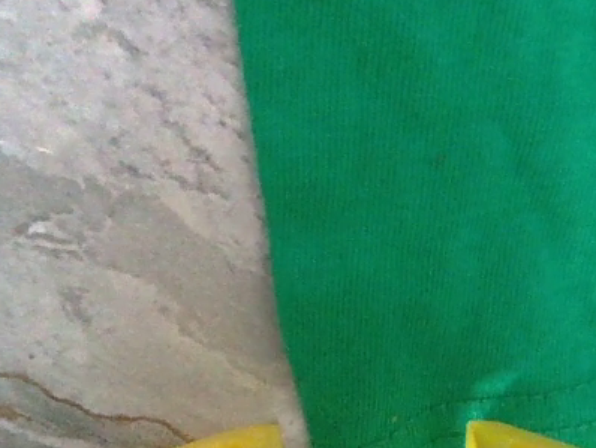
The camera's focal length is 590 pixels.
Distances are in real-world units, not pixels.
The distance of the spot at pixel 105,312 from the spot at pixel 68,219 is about 14 mm.
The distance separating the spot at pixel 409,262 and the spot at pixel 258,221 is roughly 21 mm.
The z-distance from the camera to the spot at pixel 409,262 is 81 mm.
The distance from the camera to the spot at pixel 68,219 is 76 mm.
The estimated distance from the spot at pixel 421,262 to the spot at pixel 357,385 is 21 mm.
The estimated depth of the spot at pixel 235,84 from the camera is 72 mm.
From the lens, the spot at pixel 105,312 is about 81 mm away.
